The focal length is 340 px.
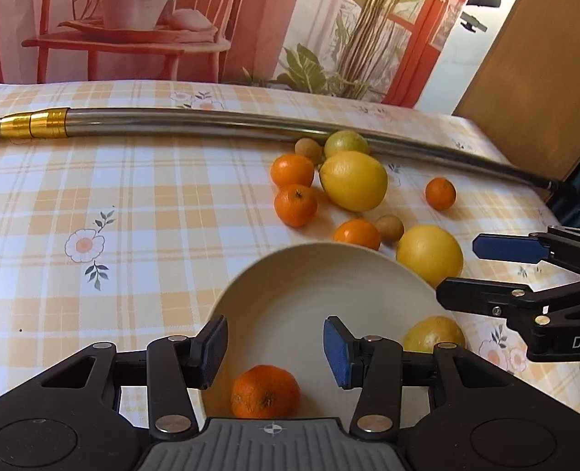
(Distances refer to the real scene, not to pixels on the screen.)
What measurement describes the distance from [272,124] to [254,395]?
0.267m

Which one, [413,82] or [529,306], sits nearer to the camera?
[529,306]

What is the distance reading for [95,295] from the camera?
19.8cm

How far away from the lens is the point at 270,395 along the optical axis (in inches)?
6.26

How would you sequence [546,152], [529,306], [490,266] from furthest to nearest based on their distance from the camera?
[546,152], [490,266], [529,306]

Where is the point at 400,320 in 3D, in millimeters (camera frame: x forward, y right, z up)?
(252, 86, -66)

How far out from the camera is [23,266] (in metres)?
0.188

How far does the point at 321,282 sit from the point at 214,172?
0.142 m

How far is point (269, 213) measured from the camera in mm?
293

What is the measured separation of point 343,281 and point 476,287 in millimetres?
113

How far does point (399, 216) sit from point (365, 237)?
0.096m

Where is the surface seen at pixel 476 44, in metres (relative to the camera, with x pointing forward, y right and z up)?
(0.843, 0.599, 0.605)

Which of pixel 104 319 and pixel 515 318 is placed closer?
pixel 515 318

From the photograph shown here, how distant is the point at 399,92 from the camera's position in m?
0.789

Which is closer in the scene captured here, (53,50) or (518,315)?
(518,315)

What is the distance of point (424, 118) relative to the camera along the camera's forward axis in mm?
564

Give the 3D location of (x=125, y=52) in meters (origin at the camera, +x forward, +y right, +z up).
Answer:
(0.589, -0.342, 0.389)

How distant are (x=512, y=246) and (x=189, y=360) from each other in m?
0.216

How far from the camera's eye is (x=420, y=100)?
826 mm

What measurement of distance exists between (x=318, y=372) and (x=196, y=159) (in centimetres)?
21.8

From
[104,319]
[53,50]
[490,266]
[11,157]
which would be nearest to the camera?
[104,319]

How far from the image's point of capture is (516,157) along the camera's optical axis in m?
0.641

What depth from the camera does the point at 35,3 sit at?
42.3 centimetres
